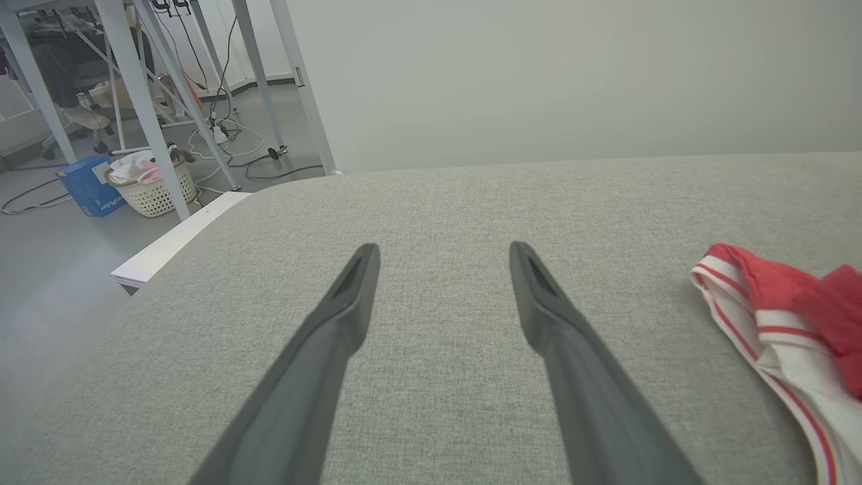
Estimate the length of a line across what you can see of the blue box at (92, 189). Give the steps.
Physical span ~ 22.5 cm
Edges: (80, 160), (103, 215)
Span in pixels = sqrt((103 - 80)**2 + (215 - 160)**2) = 60 px
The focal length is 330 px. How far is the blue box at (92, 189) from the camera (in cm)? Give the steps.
Depth = focal length * physical span / span in pixels = 330 * 22.5 / 60 = 123.8 cm
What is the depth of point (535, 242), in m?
0.268
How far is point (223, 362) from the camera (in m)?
0.217
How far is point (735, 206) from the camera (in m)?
0.278
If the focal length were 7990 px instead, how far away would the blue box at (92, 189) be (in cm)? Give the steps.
Depth = focal length * physical span / span in pixels = 7990 * 22.5 / 60 = 2996.2 cm
